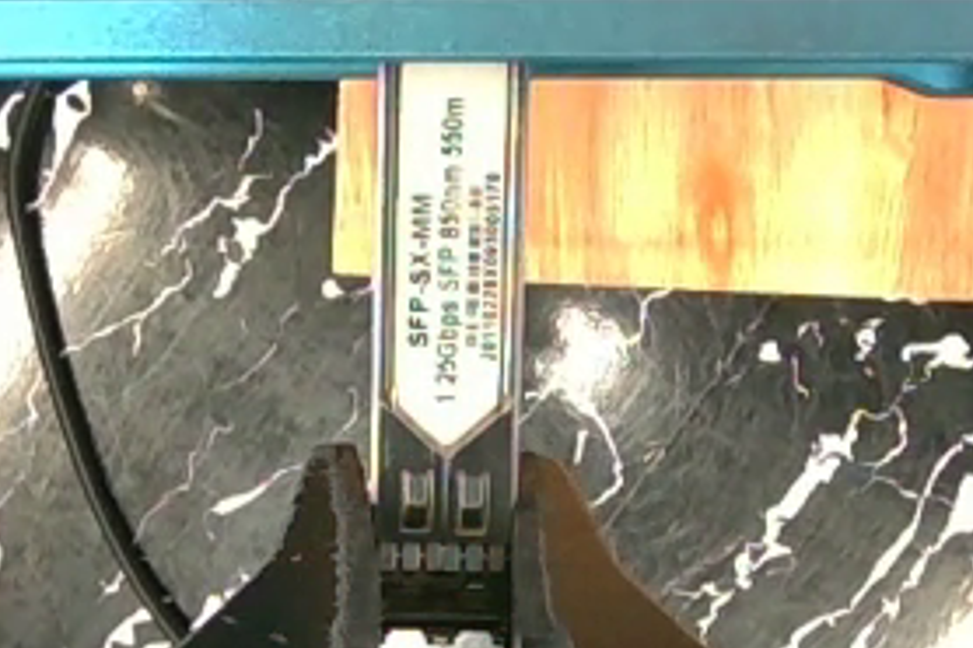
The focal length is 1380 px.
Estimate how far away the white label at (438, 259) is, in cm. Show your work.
Real size ≈ 1.1 cm
Edge pixels: (390, 259), (505, 259)
Size in the image = 505 - 390 = 115 px
Depth = focal length * real size / size in the image = 1380 * 1.1 / 115 = 13.2 cm
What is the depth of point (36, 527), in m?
0.43
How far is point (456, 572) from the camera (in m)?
0.13
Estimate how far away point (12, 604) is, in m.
0.44
